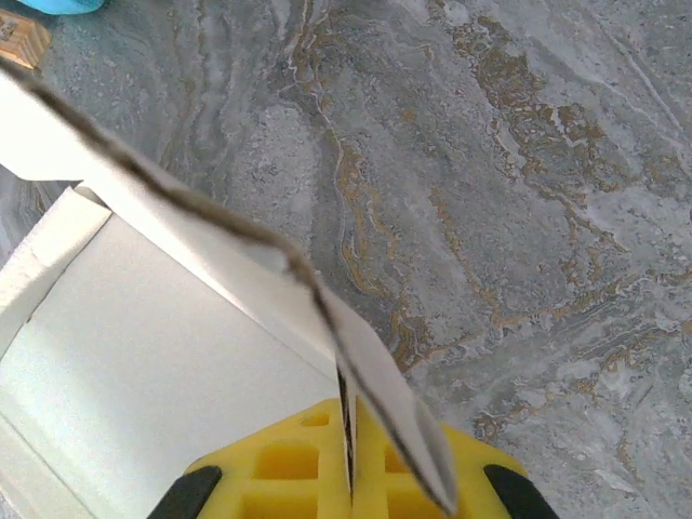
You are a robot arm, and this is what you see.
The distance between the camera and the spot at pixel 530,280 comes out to nineteen centimetres.
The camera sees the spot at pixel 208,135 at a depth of twenty-five centimetres.
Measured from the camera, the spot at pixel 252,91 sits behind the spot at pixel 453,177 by four centimetres.
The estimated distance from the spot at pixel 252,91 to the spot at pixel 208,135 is four centimetres.
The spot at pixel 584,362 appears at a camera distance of eighteen centimetres.
